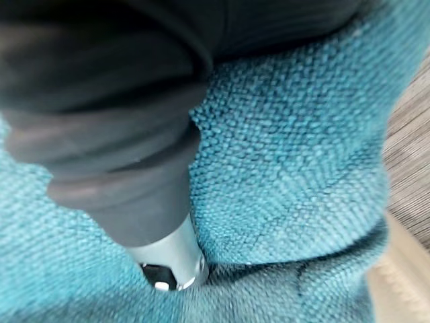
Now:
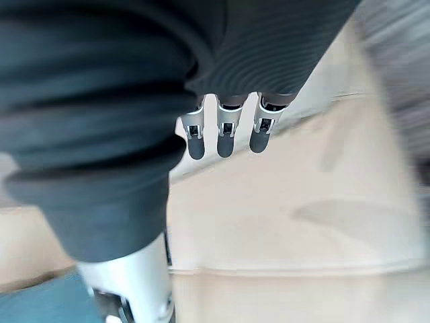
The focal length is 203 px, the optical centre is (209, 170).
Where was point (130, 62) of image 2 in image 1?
on the gripper
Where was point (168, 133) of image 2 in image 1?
on the gripper
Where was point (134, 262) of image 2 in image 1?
on the gripper
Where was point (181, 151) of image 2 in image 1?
on the gripper
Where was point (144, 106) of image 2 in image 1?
on the gripper
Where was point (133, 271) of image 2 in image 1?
on the gripper
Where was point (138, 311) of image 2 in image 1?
on the gripper
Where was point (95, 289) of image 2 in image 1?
on the gripper
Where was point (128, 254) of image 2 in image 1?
on the gripper
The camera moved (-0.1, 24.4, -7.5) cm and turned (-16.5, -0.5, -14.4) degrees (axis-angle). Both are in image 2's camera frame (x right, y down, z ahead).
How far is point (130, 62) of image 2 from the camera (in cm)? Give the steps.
In image 1: it moves with the camera, so can't triangulate
Estimated depth ≈ 4.3 cm
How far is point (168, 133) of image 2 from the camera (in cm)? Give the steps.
In image 1: it moves with the camera, so can't triangulate
Estimated depth ≈ 5.9 cm
